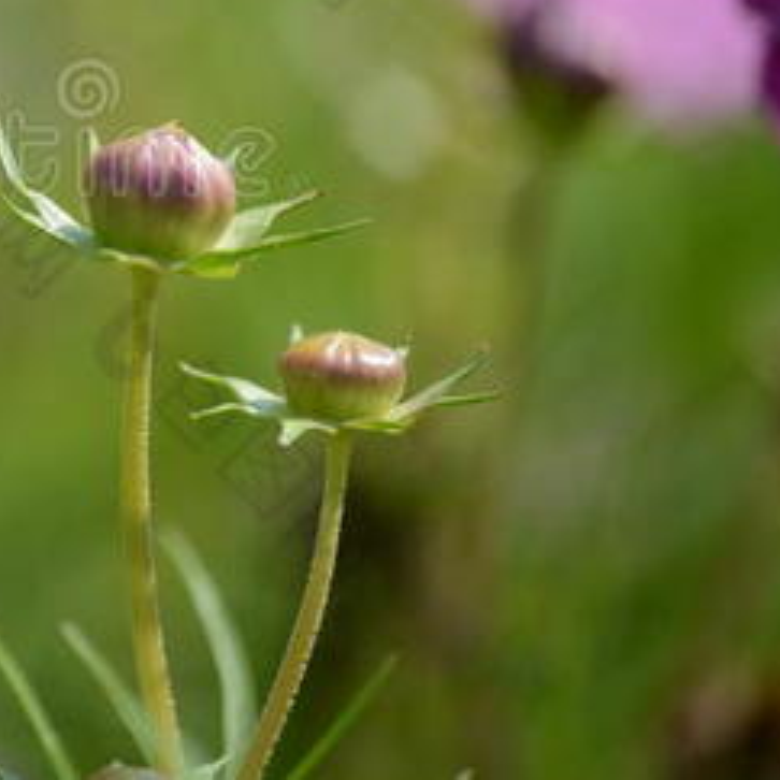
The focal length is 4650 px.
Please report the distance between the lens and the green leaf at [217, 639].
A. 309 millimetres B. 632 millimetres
A
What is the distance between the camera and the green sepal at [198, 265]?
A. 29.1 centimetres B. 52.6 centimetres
A
